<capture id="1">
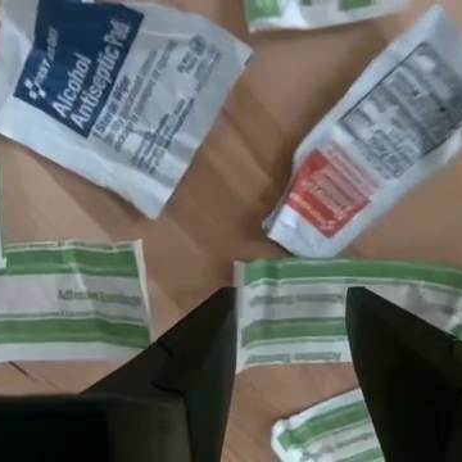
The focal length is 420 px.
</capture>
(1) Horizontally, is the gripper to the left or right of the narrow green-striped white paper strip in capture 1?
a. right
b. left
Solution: b
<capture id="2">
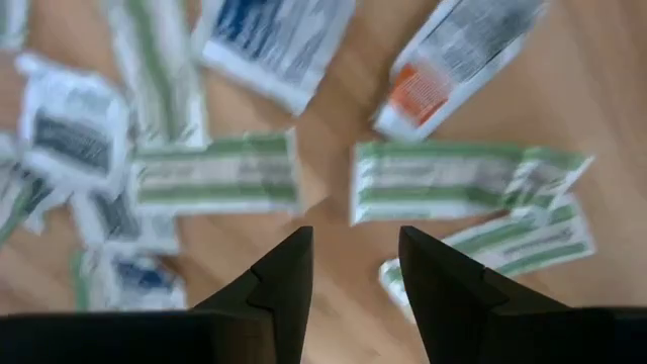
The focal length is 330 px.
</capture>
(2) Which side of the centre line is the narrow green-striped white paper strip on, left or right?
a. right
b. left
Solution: b
